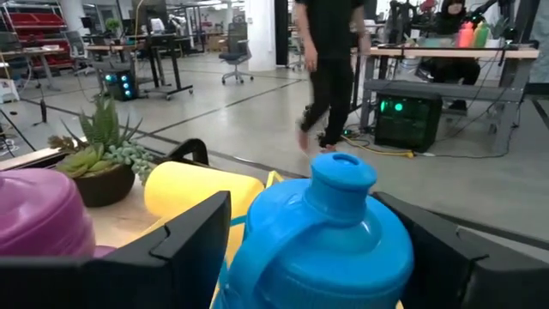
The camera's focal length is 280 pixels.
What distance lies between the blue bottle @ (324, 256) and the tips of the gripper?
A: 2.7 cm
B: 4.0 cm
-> B: 4.0 cm
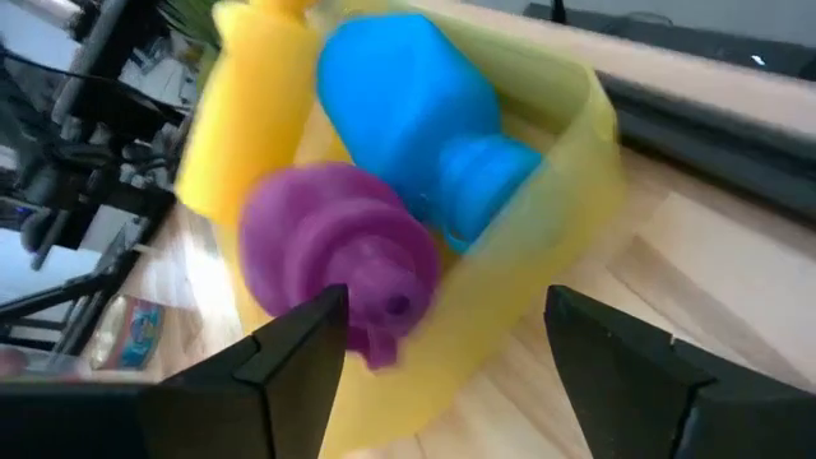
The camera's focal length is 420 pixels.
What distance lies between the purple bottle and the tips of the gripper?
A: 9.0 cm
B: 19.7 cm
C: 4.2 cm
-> C: 4.2 cm
